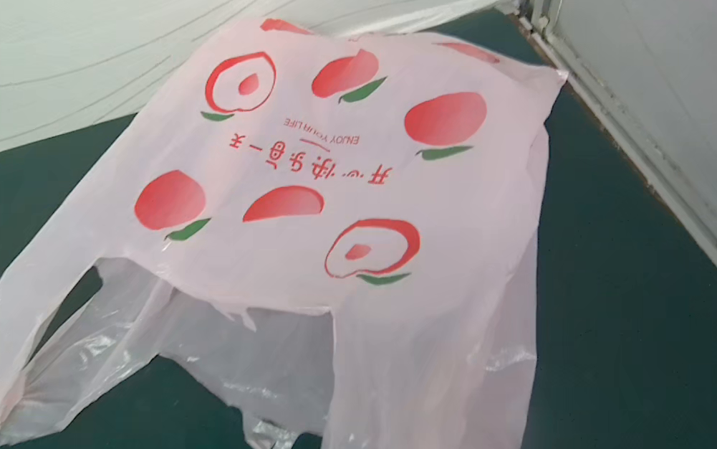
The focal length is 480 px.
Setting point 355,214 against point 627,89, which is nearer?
point 355,214

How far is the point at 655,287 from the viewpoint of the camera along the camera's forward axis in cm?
38.8

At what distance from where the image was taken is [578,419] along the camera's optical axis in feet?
1.086

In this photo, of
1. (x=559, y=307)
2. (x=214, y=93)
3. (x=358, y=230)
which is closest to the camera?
(x=358, y=230)

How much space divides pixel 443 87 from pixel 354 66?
8.2 centimetres

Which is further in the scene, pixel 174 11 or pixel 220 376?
pixel 174 11

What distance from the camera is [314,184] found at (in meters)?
0.374

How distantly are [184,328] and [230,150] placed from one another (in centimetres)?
14.6

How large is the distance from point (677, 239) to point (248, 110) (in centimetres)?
33.3

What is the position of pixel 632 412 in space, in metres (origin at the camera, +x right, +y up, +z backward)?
(0.155, -0.104, -0.334)

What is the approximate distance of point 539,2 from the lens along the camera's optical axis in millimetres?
572

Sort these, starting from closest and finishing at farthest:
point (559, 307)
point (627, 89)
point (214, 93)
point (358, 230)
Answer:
point (358, 230), point (559, 307), point (214, 93), point (627, 89)

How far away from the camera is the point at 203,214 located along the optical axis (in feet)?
1.219

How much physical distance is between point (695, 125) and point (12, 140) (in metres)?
0.673

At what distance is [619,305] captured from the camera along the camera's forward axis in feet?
1.241

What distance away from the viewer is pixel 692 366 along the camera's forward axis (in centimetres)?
35.3

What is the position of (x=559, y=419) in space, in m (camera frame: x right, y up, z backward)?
(0.115, -0.111, -0.330)

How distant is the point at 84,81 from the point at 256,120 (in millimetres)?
249

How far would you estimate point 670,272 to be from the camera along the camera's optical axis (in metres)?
0.395

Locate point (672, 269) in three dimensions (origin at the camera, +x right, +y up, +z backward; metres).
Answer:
(0.205, -0.030, -0.397)

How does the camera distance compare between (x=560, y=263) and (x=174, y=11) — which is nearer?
(x=560, y=263)

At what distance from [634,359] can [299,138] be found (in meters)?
0.265

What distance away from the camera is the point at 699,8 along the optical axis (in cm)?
41.5
